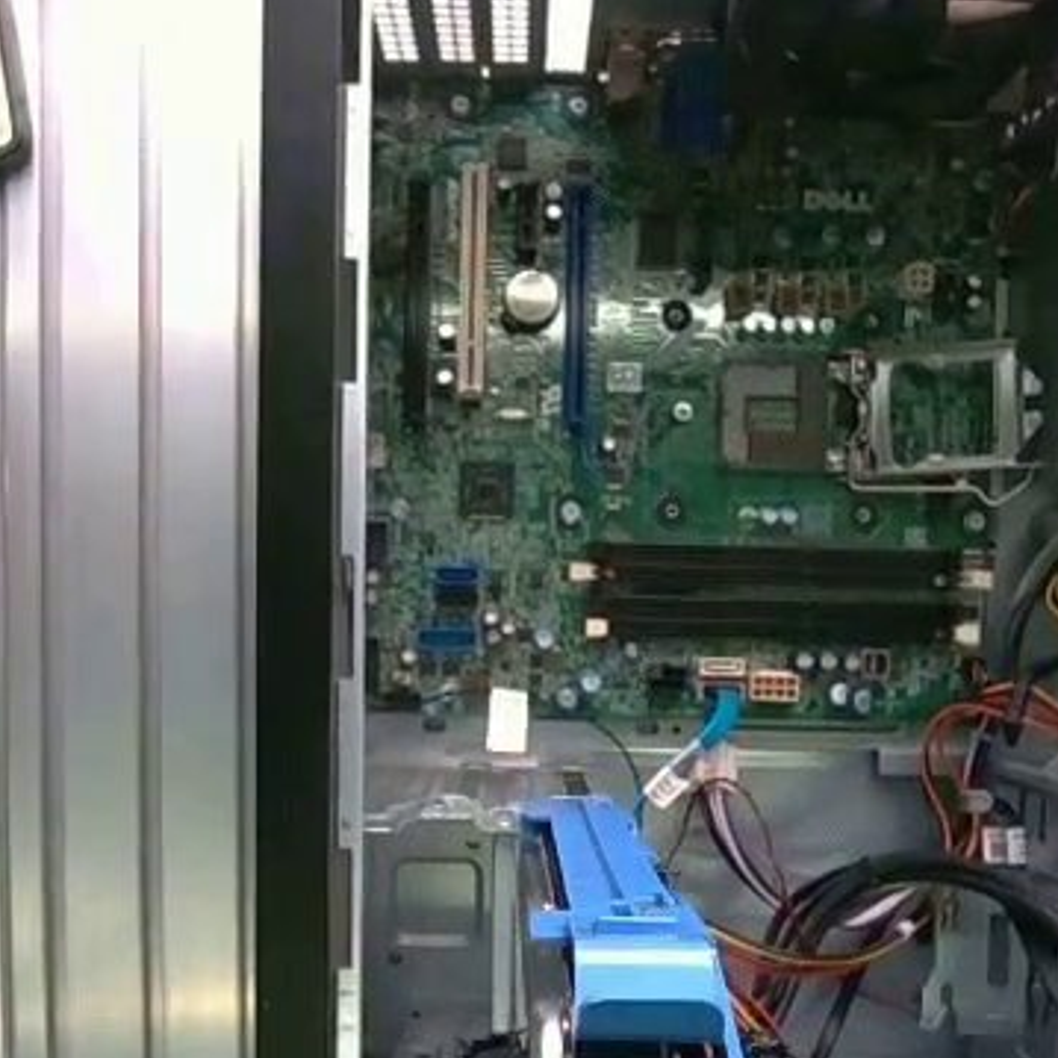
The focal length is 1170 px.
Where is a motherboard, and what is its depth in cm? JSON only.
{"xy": [646, 331], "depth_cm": 45.0}
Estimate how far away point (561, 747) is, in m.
0.458
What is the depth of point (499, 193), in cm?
44.0
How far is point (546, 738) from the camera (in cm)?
45.7
